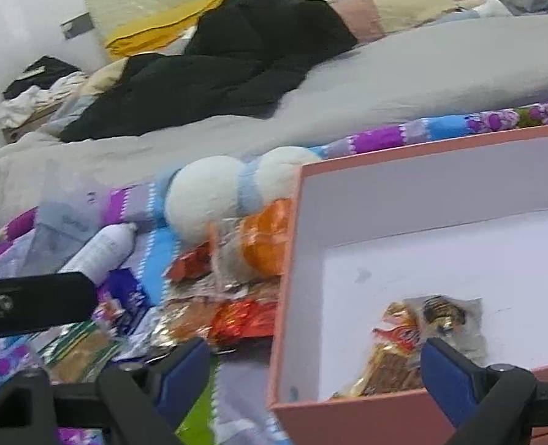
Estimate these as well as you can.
> Which one is more in the foreground, the packets at (406, 342) or the point at (116, 277)?
The packets at (406, 342).
> Which one is more in the foreground, the point at (439, 11) or the point at (322, 95)?
The point at (322, 95).
> Which one is more in the foreground, the point at (141, 343) or the point at (185, 104)?
The point at (141, 343).
